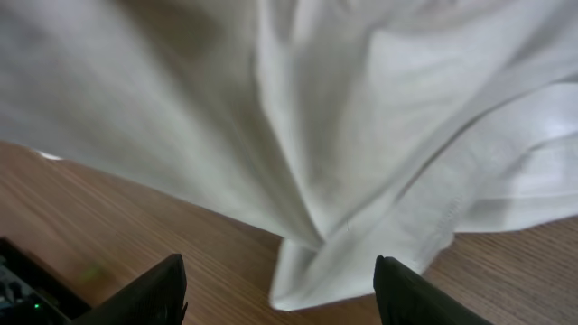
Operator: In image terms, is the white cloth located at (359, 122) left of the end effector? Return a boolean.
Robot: False
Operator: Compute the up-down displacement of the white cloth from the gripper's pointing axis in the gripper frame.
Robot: Approximately 1.9 cm up.
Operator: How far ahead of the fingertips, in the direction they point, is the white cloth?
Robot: 9.9 cm ahead.
